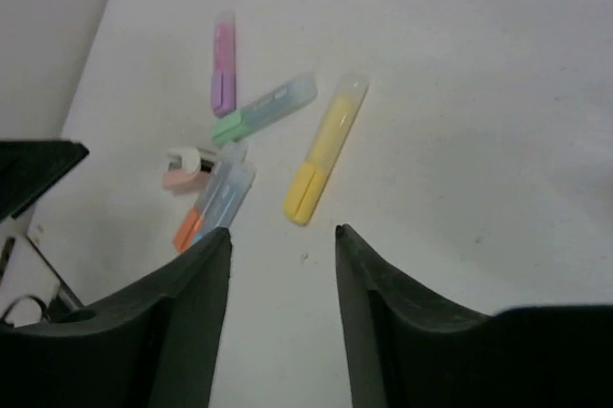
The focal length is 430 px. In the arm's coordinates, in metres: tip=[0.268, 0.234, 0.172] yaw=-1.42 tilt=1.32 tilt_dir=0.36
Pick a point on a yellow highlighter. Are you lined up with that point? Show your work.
Yellow highlighter: at (324, 147)
Where the gripper would land if lowered vertically: (442, 278)
Offset right in the image ≈ -0.070 m
Offset up in the image ≈ 0.101 m
Image right, in the arm's axes = (cos(yaw), sin(yaw)) = (cos(-1.42), sin(-1.42)) = (0.150, -0.989)
Image up, in the arm's axes = (-sin(yaw), cos(yaw)) = (0.989, 0.150)
Move = offset right × image right + offset up × image up = -0.070 × (0.150, -0.989) + 0.101 × (0.989, 0.150) = (0.089, 0.084) m
Goal = tip + move = (0.268, 0.234) + (0.089, 0.084) = (0.357, 0.318) m
Distance to move = √(0.089² + 0.084²) = 0.122 m
Lined up (within 0.02 m)? 0.122 ≥ 0.02, so no
